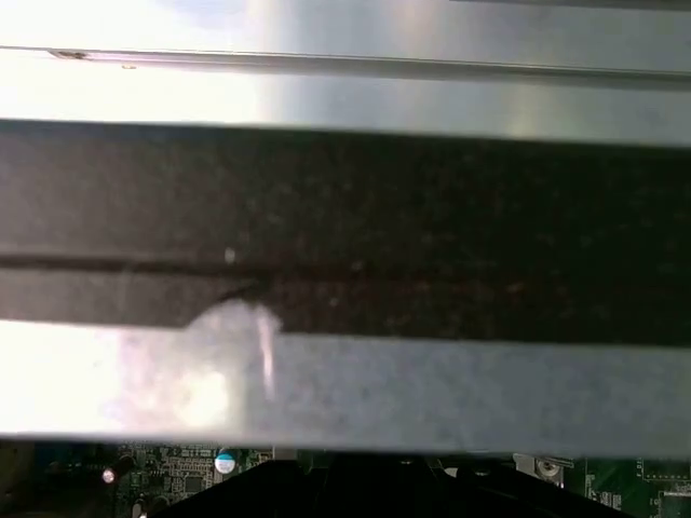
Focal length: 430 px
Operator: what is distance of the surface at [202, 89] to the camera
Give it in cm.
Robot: 19.4 centimetres
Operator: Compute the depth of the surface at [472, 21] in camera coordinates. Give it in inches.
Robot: 7.7 inches
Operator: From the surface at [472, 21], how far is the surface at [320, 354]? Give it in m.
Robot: 0.216 metres
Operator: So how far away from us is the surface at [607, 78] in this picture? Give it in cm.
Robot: 19.4 centimetres
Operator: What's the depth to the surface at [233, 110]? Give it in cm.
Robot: 19.4 centimetres
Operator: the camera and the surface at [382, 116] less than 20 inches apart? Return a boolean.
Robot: true
